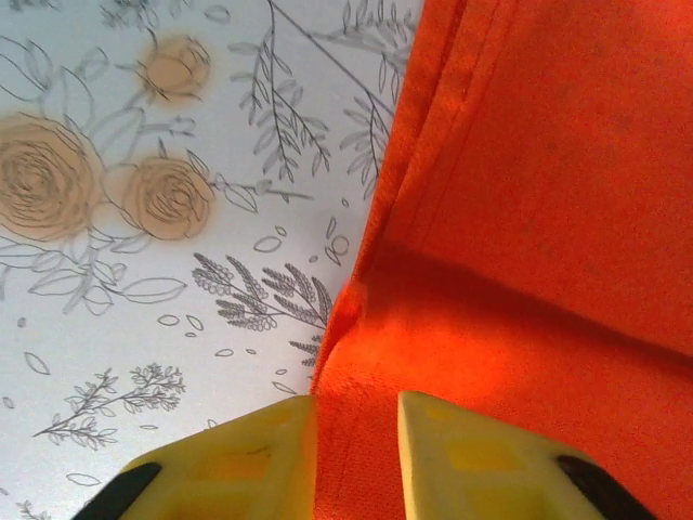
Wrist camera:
What two moves in the plane at right angles to the fingers would put the TCP in line with the orange cloth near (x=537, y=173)? Answer: Right: 59 millimeters / up: 37 millimeters
Robot, how far forward along the approach axis is the orange cloth from your fingertips? Answer: 67 millimeters
